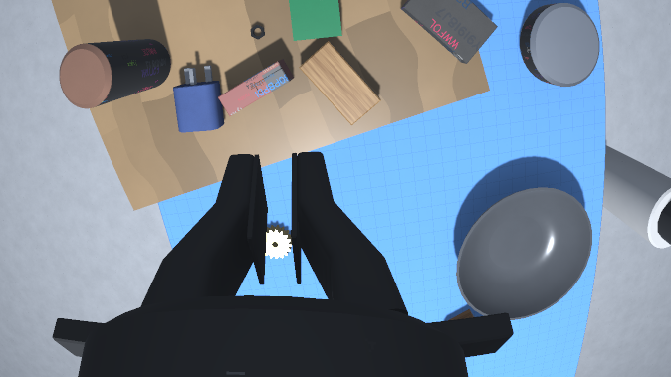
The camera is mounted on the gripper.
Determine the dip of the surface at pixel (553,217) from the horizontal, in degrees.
34
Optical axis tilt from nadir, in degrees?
20
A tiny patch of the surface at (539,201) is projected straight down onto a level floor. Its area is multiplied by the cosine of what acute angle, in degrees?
39
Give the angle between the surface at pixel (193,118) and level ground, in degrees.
0
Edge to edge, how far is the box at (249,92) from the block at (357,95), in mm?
12
